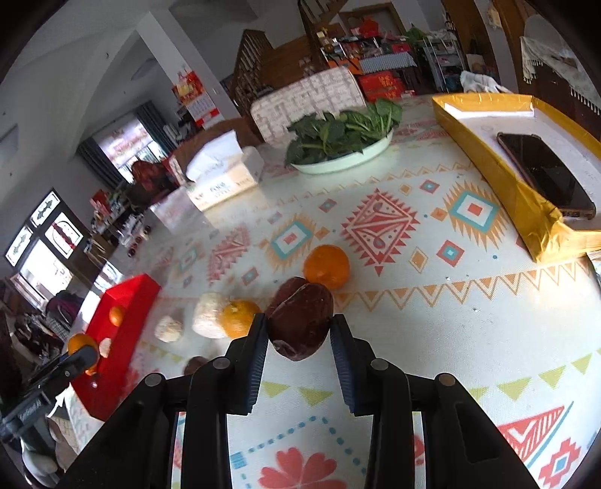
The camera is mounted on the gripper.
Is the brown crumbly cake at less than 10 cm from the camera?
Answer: No brown crumbly cake in this image.
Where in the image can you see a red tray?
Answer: column 124, row 327
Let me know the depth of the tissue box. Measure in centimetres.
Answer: 37.8 cm.
